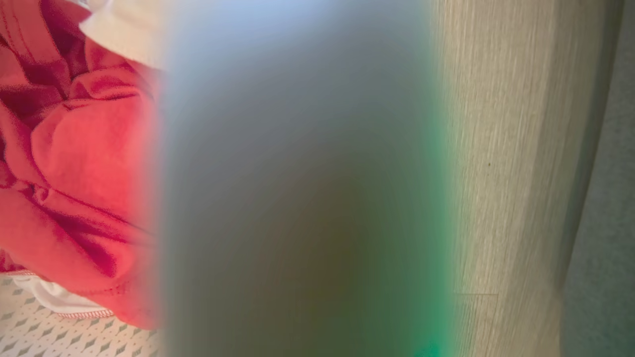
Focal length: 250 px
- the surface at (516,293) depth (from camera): 19.0 cm
